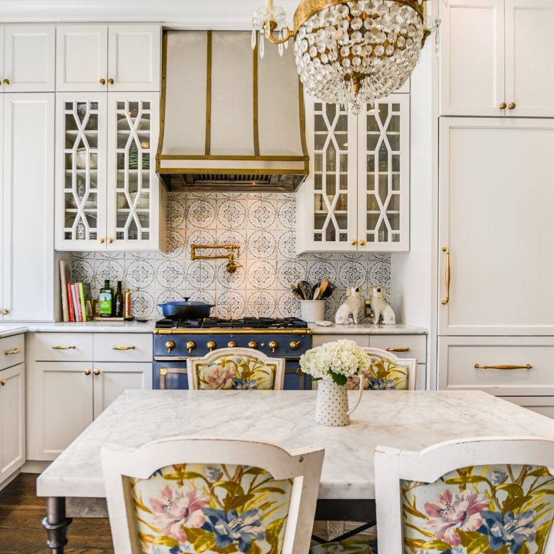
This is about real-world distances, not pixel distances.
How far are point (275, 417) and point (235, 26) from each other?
2689 millimetres

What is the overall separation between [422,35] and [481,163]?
60.2 inches

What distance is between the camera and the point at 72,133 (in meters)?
3.19

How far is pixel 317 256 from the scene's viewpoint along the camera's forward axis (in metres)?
3.66

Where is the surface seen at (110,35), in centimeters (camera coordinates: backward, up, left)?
(-317, 156, 107)

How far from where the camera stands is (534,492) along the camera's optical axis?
96 cm

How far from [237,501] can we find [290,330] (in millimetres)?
2065

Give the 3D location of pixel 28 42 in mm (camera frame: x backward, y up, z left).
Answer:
(-3148, 1508, 1599)

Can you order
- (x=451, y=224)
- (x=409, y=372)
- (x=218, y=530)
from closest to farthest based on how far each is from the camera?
(x=218, y=530) → (x=409, y=372) → (x=451, y=224)

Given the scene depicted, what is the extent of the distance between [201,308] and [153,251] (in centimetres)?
54

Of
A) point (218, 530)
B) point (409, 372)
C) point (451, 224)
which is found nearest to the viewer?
point (218, 530)

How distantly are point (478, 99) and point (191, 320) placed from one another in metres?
2.20

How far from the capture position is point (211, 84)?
3251mm

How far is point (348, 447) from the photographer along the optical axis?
4.38 feet

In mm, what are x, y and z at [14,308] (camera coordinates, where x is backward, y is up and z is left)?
(-3121, -200, 1669)

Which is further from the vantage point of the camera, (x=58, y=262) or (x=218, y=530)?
(x=58, y=262)

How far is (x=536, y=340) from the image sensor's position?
2924 millimetres

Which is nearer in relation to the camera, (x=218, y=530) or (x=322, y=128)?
(x=218, y=530)

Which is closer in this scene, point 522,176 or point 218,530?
point 218,530

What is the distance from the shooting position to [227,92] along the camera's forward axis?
3251 millimetres

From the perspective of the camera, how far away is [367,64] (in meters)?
1.52

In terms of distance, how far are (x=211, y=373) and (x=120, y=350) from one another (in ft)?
3.59

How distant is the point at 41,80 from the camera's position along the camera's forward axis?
3147 millimetres
